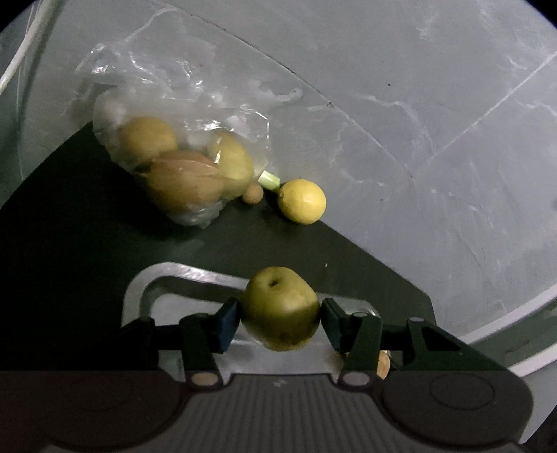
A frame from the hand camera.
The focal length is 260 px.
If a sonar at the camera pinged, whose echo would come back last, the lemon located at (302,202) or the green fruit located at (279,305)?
the lemon
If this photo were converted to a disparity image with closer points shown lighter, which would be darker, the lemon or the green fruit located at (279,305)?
the lemon
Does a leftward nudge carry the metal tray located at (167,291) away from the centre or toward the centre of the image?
away from the centre
